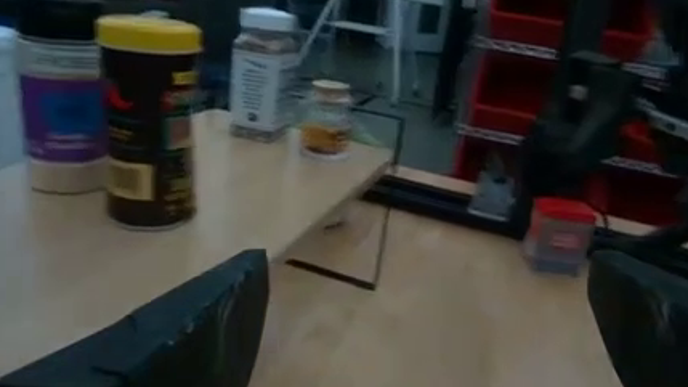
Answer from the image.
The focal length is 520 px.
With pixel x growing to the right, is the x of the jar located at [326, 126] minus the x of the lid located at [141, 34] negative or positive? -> positive
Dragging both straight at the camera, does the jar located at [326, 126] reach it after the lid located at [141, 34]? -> yes
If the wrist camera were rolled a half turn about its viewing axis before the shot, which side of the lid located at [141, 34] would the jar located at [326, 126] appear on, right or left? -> left
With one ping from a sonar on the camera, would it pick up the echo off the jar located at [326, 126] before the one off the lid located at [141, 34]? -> no
